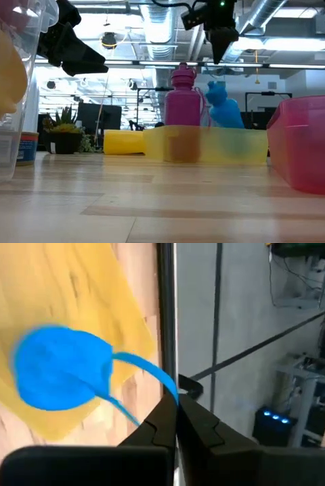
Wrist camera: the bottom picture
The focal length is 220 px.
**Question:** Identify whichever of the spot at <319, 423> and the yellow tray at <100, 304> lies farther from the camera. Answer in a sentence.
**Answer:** Of the two, the spot at <319, 423> and the yellow tray at <100, 304>, the farther is the spot at <319, 423>.

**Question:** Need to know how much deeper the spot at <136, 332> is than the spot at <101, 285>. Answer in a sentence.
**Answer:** Compared with the spot at <101, 285>, the spot at <136, 332> is farther from the lens by 0.065 m.

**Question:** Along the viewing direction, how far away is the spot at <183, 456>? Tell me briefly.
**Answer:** The spot at <183, 456> sits 0.087 m from the camera.

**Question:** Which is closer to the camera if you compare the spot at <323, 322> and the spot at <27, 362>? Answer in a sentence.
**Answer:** Of the spot at <323, 322> and the spot at <27, 362>, the one in front from the camera's view is the spot at <27, 362>.

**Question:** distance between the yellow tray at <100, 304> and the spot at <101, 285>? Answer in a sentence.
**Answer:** The spot at <101, 285> lies at a distance from the yellow tray at <100, 304> of about 0.026 m.

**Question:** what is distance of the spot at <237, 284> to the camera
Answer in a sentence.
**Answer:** Measured from the camera, the spot at <237, 284> is 2.110 m away.

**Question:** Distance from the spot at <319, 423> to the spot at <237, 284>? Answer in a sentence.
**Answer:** The direct distance between the spot at <237, 284> and the spot at <319, 423> works out to 2.272 m.

